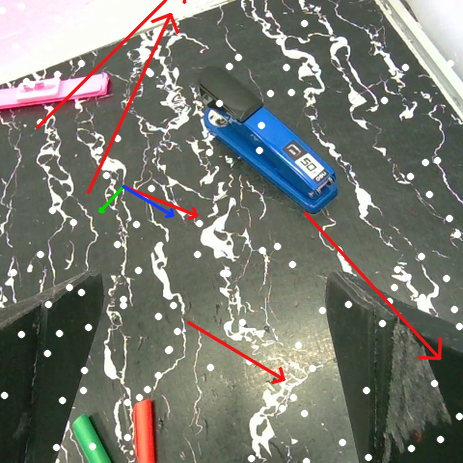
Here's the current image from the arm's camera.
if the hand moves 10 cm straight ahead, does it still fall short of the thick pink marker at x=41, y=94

Yes.

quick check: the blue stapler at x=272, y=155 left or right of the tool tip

right

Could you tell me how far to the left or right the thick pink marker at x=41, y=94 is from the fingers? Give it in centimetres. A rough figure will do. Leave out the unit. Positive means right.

-20

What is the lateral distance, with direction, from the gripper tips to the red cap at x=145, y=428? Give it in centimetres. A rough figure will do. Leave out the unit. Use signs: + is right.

-5

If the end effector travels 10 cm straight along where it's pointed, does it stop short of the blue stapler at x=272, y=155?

Yes.

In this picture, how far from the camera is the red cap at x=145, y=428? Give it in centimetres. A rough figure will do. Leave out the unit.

26

